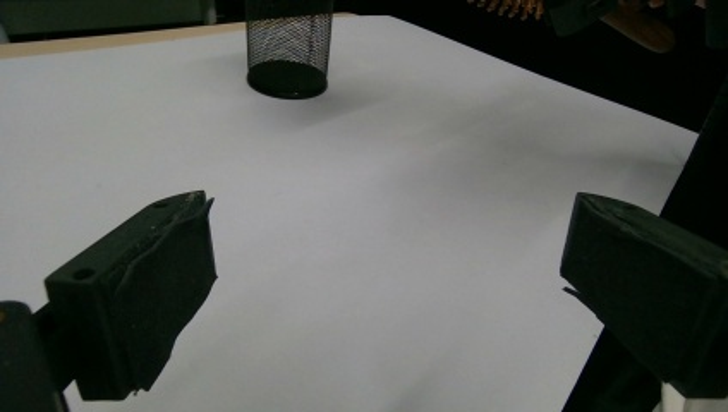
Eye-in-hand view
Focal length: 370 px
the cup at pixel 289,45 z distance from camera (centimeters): 33.3
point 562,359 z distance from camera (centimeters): 19.2
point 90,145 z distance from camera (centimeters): 26.7
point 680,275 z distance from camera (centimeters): 6.5
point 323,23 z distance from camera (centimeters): 33.7
